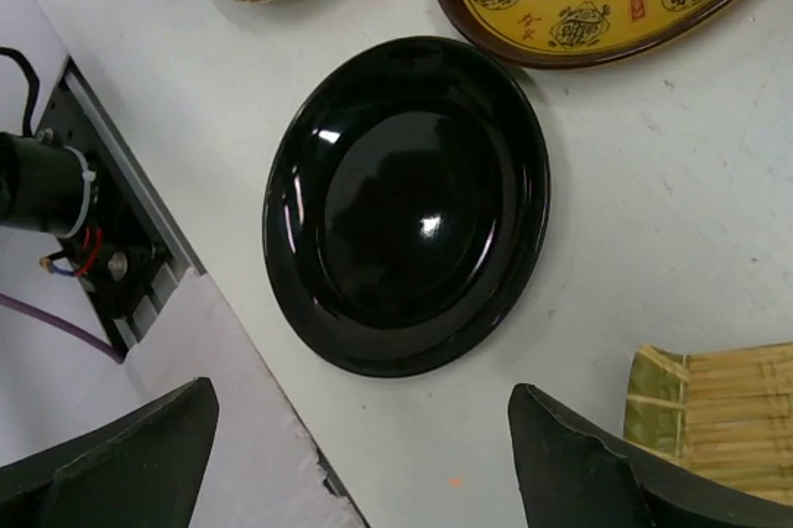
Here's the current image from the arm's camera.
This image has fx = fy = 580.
Input: The gold plate at (542, 21) sits on which side of the fingers, left or right? Reply in plain English.
Output: The gold plate at (542, 21)? right.
Input: State the lateral offset of the woven straw-yellow plate at (757, 420) with respect to the gripper tips. Answer in inches. Reply in plain English.
Output: Approximately 5 in right.
Input: The gold plate at (542, 21) — how far ahead of the fingertips along the approach axis (inches)? Reply in plain English.
Output: Close to 6 in.
Input: distance camera the woven straw-yellow plate at (757, 420)
Answer in inches. Reply in plain English.
Output: 7 in.
